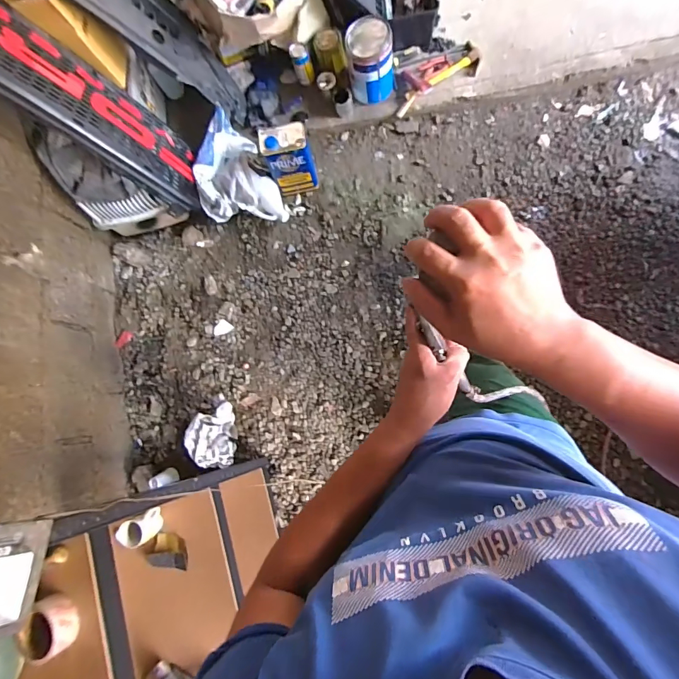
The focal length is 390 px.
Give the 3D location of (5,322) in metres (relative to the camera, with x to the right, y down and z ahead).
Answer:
(-1.031, -0.046, 1.215)

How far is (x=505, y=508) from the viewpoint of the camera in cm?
30.4

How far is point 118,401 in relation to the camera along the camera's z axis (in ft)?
5.364

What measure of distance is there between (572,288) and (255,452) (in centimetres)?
137.0

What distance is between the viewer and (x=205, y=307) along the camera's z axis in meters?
1.674

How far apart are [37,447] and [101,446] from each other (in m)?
0.311

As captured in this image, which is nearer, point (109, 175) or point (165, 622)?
point (165, 622)

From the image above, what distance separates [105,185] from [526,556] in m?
1.671

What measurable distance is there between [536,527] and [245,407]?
141.4cm

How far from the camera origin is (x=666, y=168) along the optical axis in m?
1.470

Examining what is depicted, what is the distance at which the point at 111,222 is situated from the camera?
1.608m

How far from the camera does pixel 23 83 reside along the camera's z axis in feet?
3.778

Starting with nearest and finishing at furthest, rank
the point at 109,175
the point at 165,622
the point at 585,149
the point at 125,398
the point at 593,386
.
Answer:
the point at 593,386 → the point at 165,622 → the point at 109,175 → the point at 585,149 → the point at 125,398

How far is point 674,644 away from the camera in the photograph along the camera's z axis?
0.173 metres

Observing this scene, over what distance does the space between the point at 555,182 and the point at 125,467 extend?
2.107 metres

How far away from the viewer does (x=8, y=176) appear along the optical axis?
128.8 cm

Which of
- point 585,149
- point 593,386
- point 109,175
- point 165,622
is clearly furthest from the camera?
point 585,149

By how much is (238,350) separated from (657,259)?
5.371ft

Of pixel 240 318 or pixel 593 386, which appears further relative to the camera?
pixel 240 318

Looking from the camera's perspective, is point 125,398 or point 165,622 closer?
point 165,622

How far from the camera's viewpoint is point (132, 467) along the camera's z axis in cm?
170.7

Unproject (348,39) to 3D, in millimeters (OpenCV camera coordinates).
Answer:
(30, -1036, 1416)

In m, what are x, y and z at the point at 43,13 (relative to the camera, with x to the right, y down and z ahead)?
(-0.865, -0.945, 1.201)
